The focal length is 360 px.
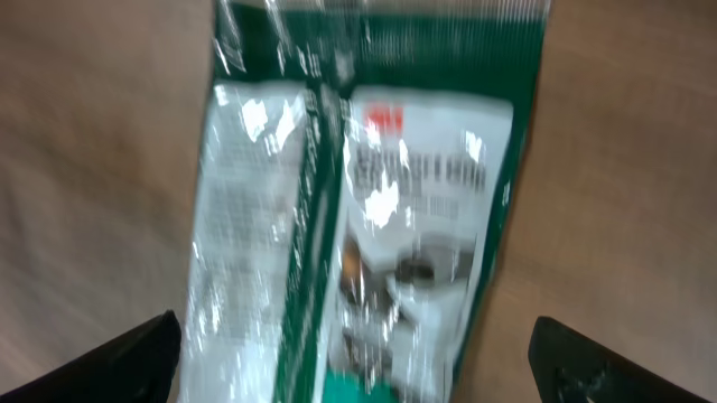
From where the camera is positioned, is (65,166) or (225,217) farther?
(65,166)

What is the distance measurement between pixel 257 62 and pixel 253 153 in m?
0.041

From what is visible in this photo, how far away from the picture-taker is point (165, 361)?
8.8 centimetres

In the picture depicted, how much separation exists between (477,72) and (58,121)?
0.231 meters

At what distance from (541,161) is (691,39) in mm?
61

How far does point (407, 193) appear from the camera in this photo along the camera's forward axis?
0.136m

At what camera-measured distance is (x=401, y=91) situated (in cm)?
14.1

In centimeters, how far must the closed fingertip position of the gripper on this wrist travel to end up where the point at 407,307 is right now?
4.6

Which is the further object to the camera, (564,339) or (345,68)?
(345,68)

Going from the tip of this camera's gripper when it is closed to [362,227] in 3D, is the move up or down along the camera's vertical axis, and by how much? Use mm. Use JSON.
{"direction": "up", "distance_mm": 24}

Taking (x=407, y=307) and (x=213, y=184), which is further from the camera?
(x=213, y=184)

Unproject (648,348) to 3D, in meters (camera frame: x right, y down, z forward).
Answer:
(0.107, 0.054, 0.131)

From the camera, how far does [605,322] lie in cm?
13.5

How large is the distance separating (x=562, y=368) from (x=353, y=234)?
82mm

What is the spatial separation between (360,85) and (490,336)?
11.4 cm

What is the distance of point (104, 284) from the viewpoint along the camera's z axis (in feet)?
0.674

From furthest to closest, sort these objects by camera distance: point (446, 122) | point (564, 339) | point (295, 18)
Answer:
point (295, 18)
point (446, 122)
point (564, 339)

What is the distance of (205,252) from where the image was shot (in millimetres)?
167

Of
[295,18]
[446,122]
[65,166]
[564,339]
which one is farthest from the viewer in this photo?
[65,166]

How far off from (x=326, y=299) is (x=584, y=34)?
14.1 centimetres

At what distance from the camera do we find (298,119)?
0.152m

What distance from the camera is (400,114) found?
138mm

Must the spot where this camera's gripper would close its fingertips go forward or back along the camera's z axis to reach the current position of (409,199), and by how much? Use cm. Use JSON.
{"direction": "forward", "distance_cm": 4.1}

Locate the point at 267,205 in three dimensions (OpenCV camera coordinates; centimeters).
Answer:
(-3.8, 0.2, 15.7)

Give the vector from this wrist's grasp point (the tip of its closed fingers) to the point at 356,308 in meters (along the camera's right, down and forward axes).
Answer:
(0.001, 0.008, 0.050)

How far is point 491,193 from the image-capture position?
0.437ft

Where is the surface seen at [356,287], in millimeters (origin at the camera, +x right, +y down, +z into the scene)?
(1, 34, 143)
